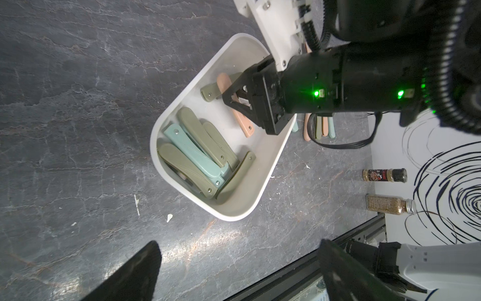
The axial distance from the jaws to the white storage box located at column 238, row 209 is 4 in.
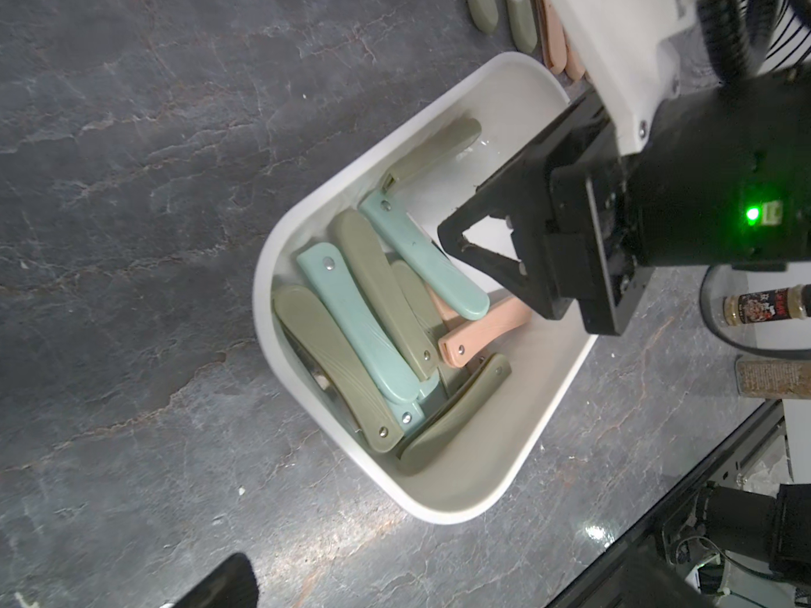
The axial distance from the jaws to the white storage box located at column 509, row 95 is 9 in.
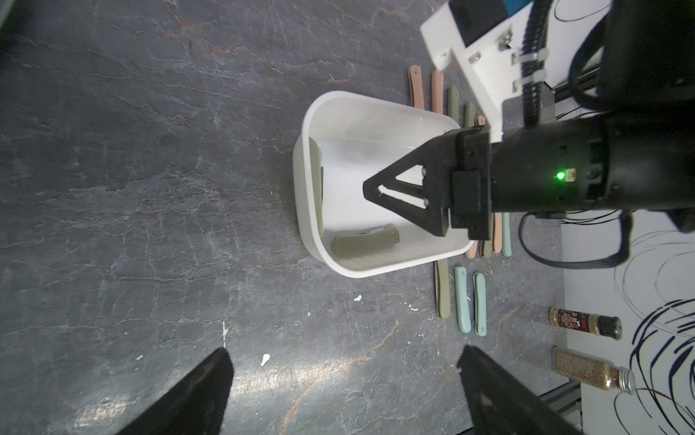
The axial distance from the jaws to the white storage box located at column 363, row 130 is 10 in.
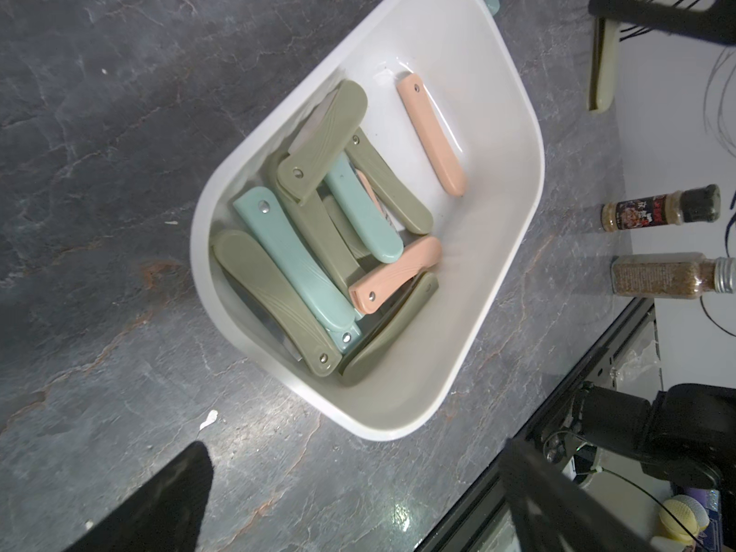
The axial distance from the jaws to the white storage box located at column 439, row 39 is 8 in.
